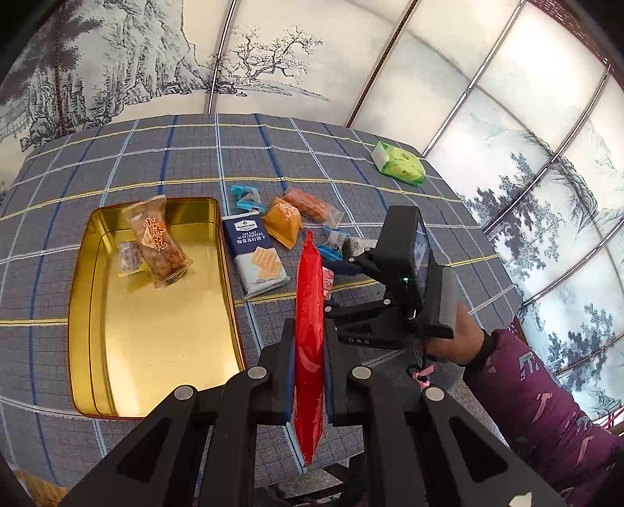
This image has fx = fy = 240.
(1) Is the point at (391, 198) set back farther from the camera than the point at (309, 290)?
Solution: Yep
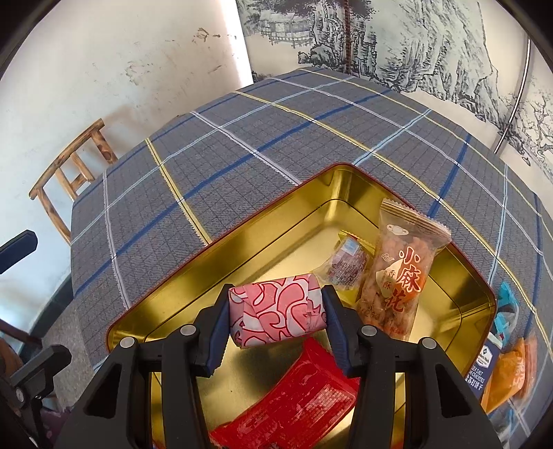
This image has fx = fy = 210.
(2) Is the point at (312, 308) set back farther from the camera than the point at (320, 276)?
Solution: Nope
